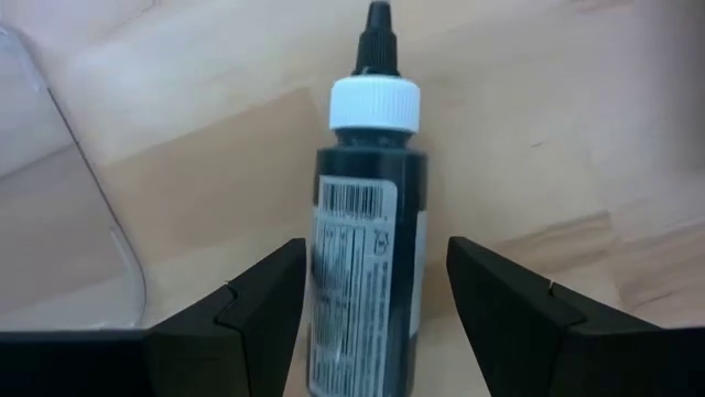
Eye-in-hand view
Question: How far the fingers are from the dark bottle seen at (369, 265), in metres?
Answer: ~0.014m

